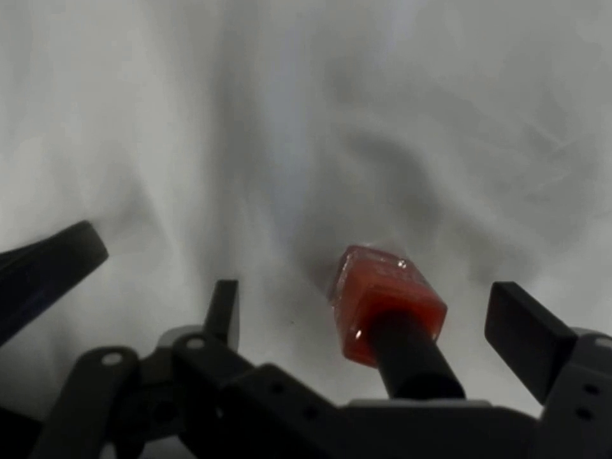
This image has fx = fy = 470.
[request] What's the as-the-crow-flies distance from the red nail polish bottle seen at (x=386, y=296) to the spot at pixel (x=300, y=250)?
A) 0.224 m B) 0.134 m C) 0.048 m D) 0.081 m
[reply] C
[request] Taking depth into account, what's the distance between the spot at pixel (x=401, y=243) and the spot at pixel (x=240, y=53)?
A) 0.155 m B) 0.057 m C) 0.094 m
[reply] C
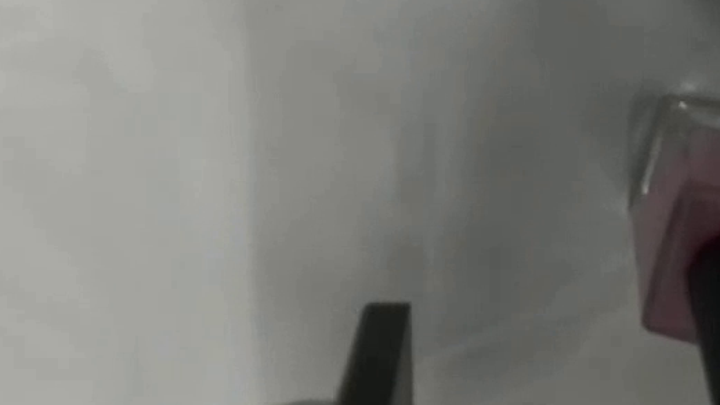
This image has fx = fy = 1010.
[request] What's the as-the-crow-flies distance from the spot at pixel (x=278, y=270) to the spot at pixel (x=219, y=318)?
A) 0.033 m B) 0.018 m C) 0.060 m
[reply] B
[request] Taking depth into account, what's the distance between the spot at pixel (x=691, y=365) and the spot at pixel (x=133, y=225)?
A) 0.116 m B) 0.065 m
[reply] A
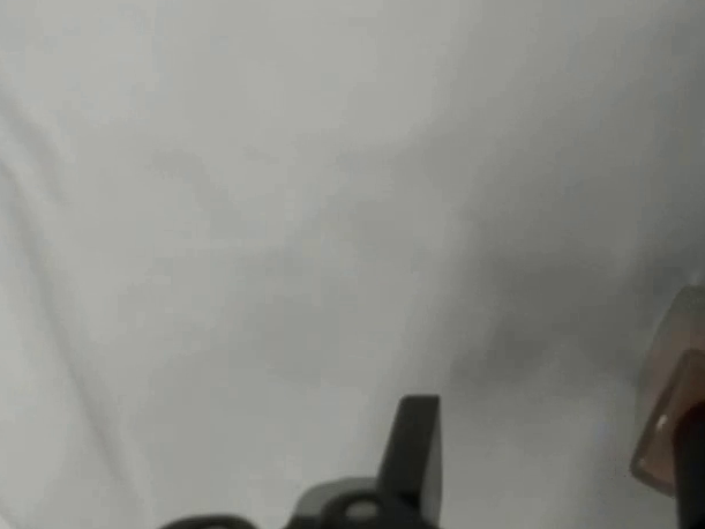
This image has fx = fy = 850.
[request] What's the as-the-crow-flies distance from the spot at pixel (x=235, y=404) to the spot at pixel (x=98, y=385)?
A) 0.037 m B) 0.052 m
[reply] A
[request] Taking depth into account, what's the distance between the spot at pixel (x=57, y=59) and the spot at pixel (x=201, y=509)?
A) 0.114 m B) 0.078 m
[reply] A
